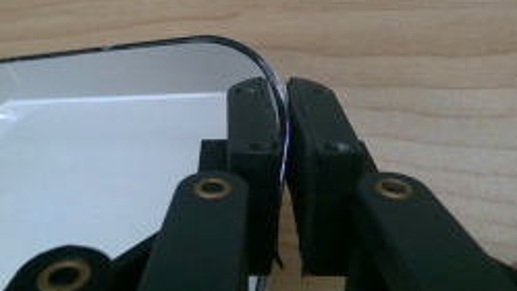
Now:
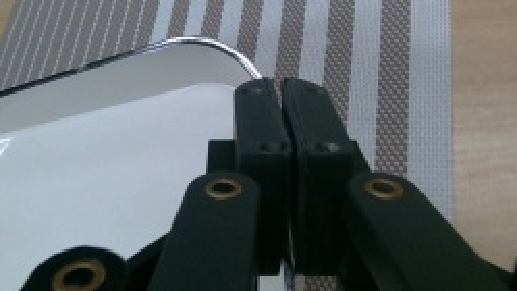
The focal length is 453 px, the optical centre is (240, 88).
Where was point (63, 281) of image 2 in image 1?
on the gripper
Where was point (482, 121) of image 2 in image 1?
out of view
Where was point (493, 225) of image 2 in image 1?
out of view
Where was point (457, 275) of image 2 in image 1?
on the gripper
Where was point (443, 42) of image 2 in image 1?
out of view
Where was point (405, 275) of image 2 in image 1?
on the gripper
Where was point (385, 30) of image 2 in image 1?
out of view
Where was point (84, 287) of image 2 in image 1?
on the gripper
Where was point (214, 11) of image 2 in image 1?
out of view
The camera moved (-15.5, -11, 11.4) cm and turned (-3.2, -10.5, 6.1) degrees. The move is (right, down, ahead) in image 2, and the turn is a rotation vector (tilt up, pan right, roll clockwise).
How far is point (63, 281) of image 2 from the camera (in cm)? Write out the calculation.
In image 1: it moves with the camera, so can't triangulate
Depth by eye ≈ 5.3 cm
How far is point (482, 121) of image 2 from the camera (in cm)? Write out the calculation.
In image 1: out of view, so can't triangulate
Depth by eye ≈ 15.0 cm
